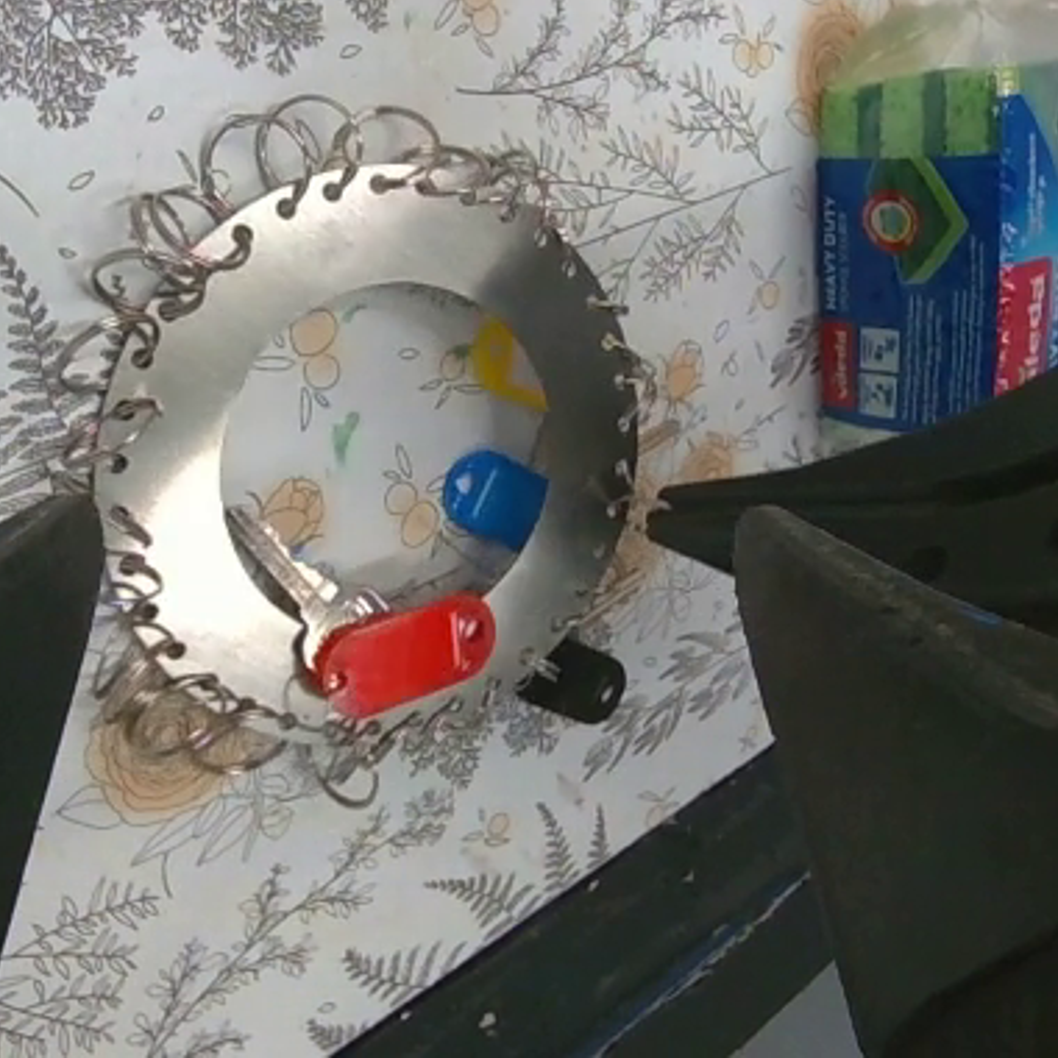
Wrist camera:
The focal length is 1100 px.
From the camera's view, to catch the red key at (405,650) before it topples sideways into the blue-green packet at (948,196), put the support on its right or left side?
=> Right.
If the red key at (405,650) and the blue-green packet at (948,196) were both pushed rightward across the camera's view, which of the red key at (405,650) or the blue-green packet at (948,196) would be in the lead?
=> The blue-green packet.
